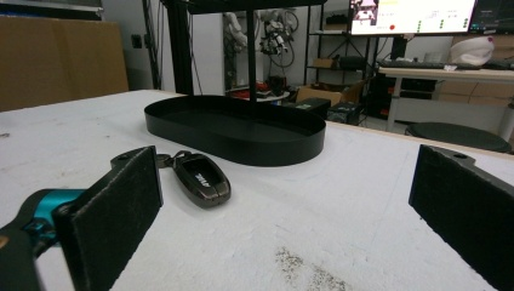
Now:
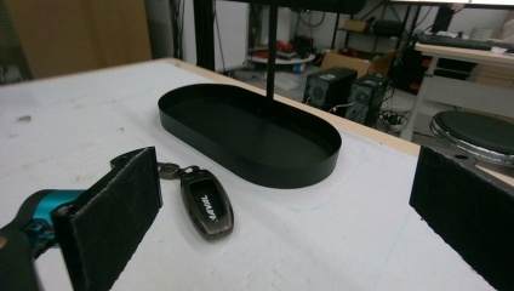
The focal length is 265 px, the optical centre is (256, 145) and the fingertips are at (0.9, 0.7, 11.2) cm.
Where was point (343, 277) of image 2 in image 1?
[347, 223]
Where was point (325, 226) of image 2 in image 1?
[322, 189]
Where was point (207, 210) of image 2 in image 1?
[202, 183]
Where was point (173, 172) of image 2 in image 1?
[164, 160]
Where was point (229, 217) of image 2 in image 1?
[226, 185]
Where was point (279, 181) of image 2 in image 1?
[271, 160]
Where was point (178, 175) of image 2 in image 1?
[169, 162]
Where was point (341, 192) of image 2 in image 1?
[332, 165]
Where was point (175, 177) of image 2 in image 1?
[166, 165]
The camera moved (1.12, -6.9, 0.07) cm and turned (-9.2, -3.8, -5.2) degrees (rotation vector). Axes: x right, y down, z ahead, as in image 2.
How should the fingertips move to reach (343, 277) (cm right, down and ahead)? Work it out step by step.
In image 1: (347, 223)
Lens distortion: small
Without the rotation = (347, 223) rotated by (9.2, 3.8, 5.2) degrees = (358, 188)
Disparity in y = 188 - 277 = -89 px
Pixels from centre = 188 - 145 = 43 px
Depth = (focal length × move down - pixels from centre × move ahead) / disparity = (265 × (-6.9) - 43 × 0.07) / (-89) = (-1828.5 - 3.01) / (-89) = -1831.51 / (-89) = 20.6 cm
Right of the camera = (x - centre x) × depth / focal length = (343 - 256) × 20.6 / 265 = 6.8 cm
Down from the camera = (y - centre y) × depth / focal length = (277 - 145) × 20.6 / 265 = 10.3 cm
Offset = (right, down, depth) - fingertips = (6.8, 10.3, 20.6) - (0.9, 0.7, 11.2) = (5.9, 9.6, 9.4) cm
Between the fingers? no
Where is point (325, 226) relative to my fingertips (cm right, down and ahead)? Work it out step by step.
In image 1: (322, 189)
Lens distortion: small
Without the rotation = (322, 189) rotated by (9.2, 3.8, 5.2) degrees = (337, 153)
Disparity in y = 153 - 226 = -73 px
Pixels from centre = 153 - 145 = 8 px
Depth = (focal length × move down - pixels from centre × move ahead) / disparity = (265 × (-6.9) - 8 × 0.07) / (-73) = (-1828.5 - 0.56) / (-73) = -1829.06 / (-73) = 25.1 cm
Right of the camera = (x - centre x) × depth / focal length = (325 - 256) × 25.1 / 265 = 6.5 cm
Down from the camera = (y - centre y) × depth / focal length = (226 - 145) × 25.1 / 265 = 7.7 cm
Offset = (right, down, depth) - fingertips = (6.5, 7.7, 25.1) - (0.9, 0.7, 11.2) = (5.6, 7.0, 13.9) cm
Between the fingers? no
